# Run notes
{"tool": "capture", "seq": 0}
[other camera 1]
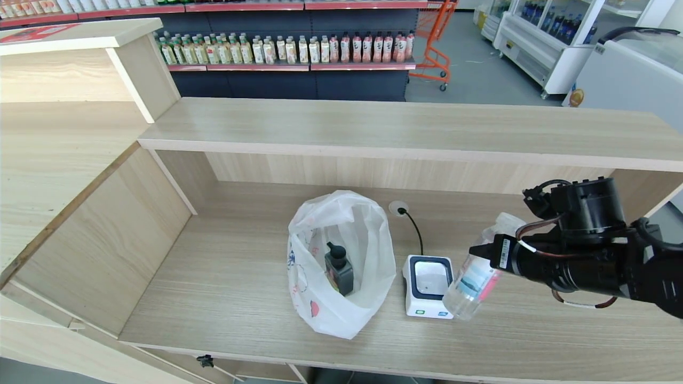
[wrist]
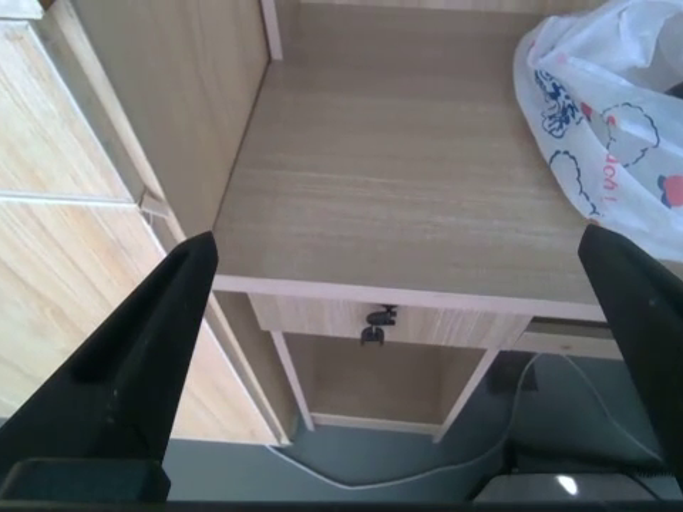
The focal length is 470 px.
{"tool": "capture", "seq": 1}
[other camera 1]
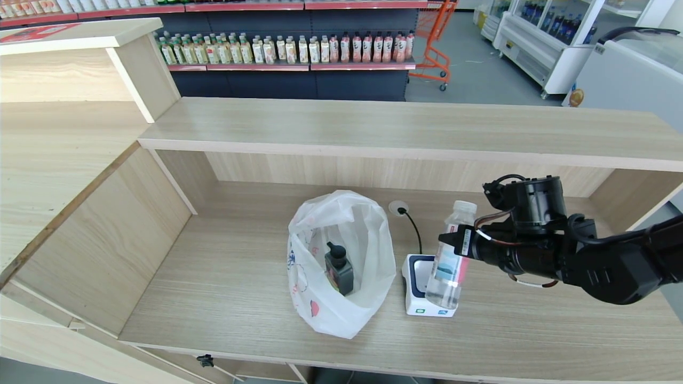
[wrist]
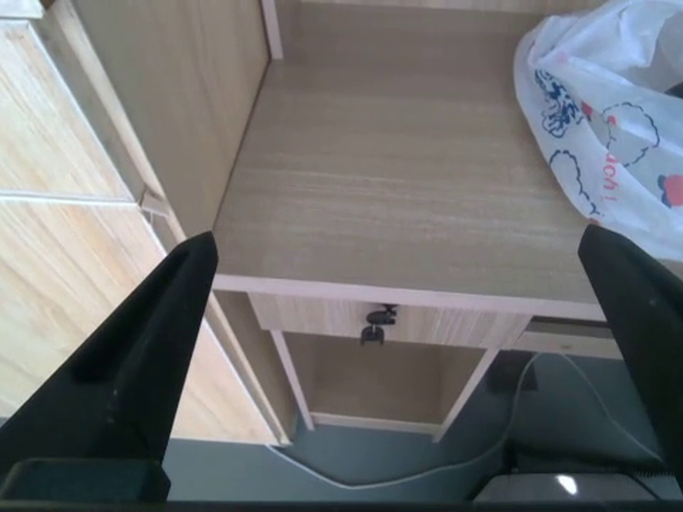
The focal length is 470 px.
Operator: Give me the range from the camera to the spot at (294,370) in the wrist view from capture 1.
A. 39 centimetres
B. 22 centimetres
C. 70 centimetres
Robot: C
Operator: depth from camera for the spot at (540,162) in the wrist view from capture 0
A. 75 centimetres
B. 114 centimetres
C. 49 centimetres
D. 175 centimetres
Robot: C
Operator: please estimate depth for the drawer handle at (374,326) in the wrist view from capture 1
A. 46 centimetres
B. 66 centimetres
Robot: A
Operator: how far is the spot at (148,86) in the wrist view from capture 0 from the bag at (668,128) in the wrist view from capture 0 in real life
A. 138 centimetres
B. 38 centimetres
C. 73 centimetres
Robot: B
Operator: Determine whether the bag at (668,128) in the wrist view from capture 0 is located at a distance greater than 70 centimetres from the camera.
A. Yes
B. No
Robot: B
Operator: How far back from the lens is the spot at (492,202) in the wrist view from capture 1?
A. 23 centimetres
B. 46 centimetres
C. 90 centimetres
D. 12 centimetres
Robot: B
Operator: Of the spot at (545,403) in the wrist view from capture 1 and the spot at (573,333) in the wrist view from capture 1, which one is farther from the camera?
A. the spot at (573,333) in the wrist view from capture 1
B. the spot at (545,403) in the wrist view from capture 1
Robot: B
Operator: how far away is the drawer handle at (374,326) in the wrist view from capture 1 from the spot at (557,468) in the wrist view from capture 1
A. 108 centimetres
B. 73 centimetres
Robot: B
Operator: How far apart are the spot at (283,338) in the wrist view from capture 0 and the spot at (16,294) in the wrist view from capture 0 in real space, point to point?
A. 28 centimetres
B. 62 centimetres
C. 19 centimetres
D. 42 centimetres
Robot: A
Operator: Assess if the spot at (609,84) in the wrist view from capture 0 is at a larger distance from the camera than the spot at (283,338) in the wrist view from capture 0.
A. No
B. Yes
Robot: A
